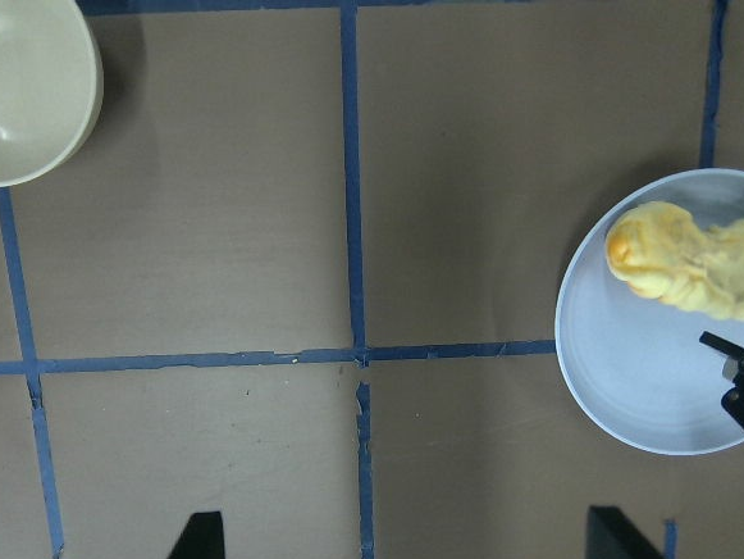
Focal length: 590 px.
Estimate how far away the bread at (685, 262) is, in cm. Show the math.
Actual size ≈ 5.6 cm
Edges: (677, 307), (693, 221)
Size in the image = sqrt((693 - 677)^2 + (307 - 221)^2) = 87 px
Depth = focal length * actual size / size in the image = 590 * 5.6 / 87 = 38.0 cm
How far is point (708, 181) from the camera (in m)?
0.392
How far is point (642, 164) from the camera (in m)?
0.409
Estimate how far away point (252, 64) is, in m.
0.391
